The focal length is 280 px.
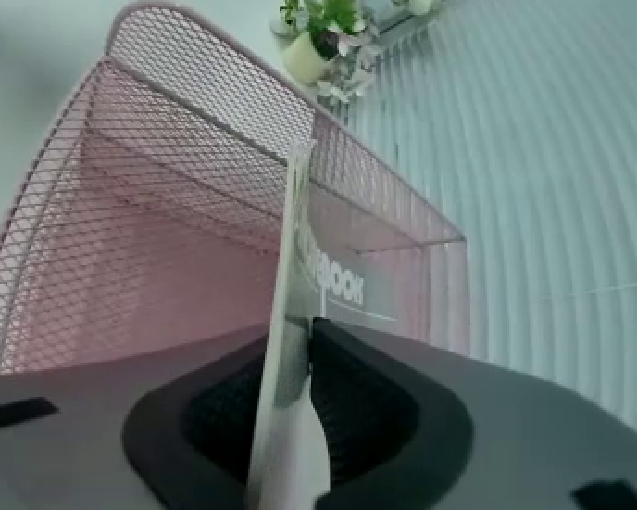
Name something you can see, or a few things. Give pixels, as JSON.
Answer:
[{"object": "notebook", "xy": [291, 293]}, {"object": "pink mesh", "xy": [141, 219]}]

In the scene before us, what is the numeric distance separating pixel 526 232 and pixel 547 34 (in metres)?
0.301

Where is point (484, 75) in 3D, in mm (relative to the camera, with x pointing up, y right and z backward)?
(251, 254, -321)

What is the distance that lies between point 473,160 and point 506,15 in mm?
278

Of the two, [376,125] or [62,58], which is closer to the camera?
[62,58]

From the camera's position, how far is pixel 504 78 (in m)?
0.299

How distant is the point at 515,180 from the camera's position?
28.3 centimetres

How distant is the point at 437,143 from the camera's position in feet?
1.186

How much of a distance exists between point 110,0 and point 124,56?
38.3cm

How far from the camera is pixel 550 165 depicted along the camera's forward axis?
25.5cm

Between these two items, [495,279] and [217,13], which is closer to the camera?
[495,279]

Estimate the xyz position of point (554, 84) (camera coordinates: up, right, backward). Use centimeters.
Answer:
(19.5, 31.1, -25.1)

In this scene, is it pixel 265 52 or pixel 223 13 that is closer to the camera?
pixel 223 13

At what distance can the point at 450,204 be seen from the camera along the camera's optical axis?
336mm

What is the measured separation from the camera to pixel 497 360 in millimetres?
269

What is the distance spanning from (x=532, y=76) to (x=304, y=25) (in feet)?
1.249

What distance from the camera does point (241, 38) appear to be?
402mm

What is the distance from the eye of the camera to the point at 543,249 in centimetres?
25.5
